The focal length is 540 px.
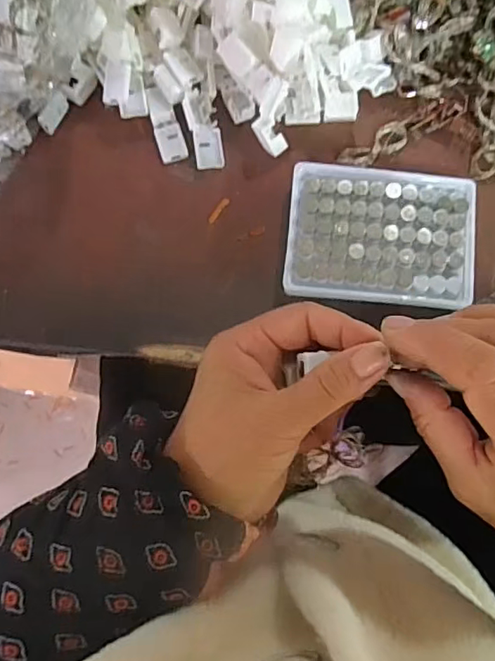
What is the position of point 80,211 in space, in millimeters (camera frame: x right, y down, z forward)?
(-117, -85, 407)

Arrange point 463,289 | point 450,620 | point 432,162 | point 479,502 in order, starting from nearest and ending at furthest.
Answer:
point 479,502, point 450,620, point 463,289, point 432,162

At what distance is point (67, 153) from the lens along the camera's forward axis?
0.419 m

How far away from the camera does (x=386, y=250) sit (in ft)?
1.211

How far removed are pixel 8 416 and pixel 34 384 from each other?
240 mm

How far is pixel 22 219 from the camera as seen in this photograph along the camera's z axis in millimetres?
406

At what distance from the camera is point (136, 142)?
0.414 m

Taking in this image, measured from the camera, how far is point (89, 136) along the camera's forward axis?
419 mm

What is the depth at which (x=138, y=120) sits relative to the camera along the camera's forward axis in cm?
41.5

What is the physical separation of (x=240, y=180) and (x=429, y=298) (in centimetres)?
16.3

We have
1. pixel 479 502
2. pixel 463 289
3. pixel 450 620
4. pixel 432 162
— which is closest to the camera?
pixel 479 502

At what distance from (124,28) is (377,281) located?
24.9 centimetres

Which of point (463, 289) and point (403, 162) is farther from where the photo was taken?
point (403, 162)

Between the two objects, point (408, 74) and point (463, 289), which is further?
point (408, 74)

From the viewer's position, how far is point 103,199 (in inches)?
16.06

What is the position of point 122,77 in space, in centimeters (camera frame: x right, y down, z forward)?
(-8.6, -17.8, 40.0)

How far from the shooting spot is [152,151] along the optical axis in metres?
0.413

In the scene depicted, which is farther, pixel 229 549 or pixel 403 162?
pixel 403 162

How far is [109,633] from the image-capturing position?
0.248 m

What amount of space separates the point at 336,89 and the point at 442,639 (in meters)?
0.356

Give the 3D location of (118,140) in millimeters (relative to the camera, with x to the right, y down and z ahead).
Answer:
(-92, -139, 416)

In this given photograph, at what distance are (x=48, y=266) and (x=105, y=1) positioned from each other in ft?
0.614

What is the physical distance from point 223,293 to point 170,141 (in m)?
0.122
